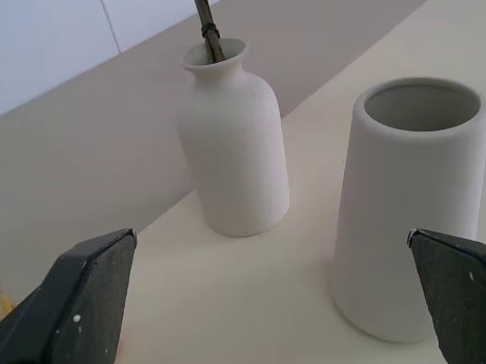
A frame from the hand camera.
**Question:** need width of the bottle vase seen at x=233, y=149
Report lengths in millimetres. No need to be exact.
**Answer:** 72 mm

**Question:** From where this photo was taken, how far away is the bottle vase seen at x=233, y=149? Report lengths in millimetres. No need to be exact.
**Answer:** 282 mm

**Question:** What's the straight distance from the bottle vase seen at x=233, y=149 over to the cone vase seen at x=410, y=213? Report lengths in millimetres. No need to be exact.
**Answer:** 132 mm

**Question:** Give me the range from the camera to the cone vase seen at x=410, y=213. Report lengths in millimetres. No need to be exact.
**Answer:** 189 mm

